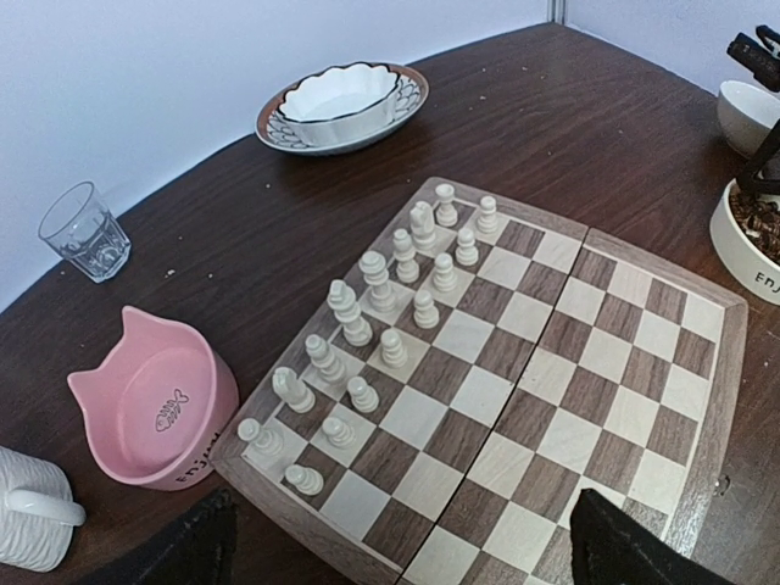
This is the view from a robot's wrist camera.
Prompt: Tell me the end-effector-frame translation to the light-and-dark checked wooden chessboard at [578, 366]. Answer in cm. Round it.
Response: 11 centimetres to the right; 4 centimetres down; 14 centimetres forward

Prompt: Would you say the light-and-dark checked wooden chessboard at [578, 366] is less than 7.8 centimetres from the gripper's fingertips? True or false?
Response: False

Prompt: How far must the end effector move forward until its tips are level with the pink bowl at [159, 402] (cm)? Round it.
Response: 16 centimetres

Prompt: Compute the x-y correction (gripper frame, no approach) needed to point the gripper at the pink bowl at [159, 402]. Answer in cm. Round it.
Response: 19 centimetres to the left; 10 centimetres down

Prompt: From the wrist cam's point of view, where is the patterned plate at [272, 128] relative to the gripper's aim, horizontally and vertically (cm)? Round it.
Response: 15 centimetres to the left; 9 centimetres up

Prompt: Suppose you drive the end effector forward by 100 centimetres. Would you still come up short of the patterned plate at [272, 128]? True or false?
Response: False

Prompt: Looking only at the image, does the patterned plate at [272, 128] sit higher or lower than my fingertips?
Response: Higher

